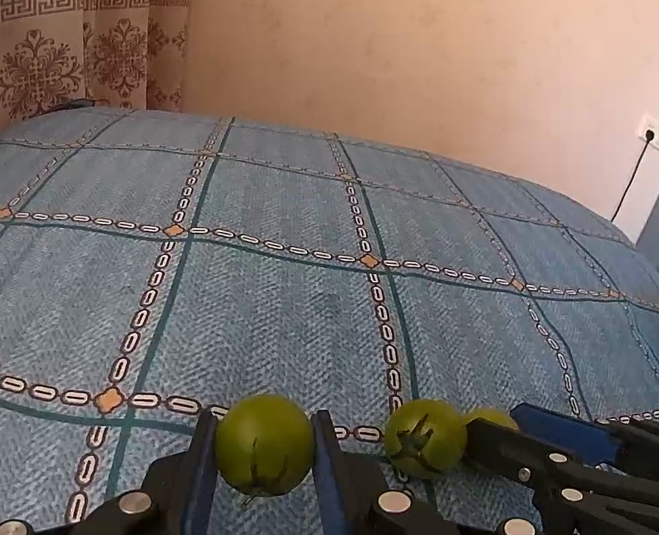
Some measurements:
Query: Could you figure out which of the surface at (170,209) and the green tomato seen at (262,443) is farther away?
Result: I'd go with the surface at (170,209).
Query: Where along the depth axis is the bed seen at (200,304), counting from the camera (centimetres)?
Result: Roughly 20.1 cm from the viewpoint.
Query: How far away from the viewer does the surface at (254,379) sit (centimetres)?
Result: 17.3 cm or so.
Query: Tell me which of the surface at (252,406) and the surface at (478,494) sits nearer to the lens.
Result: The surface at (252,406).
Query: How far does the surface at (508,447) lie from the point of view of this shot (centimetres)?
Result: Somewhere near 13.8 cm.
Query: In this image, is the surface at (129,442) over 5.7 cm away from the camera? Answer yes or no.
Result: Yes
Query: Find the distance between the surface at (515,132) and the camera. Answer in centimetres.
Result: 113.6 cm.
